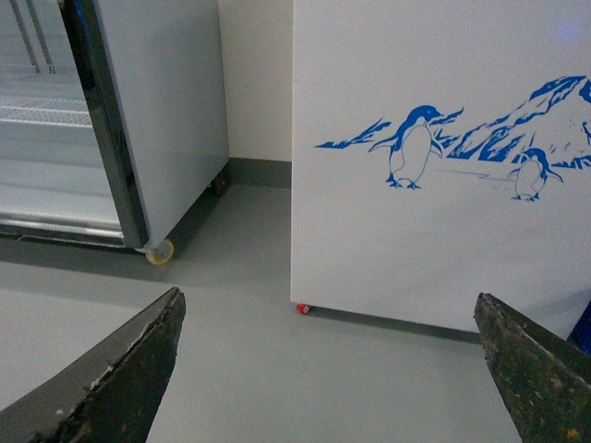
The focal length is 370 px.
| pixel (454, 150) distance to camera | 0.499 metres |
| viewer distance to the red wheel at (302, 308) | 0.789 metres |
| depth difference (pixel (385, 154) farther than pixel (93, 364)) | 0.455 metres |
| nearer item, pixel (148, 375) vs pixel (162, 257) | pixel (148, 375) |
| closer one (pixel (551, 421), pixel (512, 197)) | pixel (551, 421) |
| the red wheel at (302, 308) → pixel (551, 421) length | 0.729 metres |
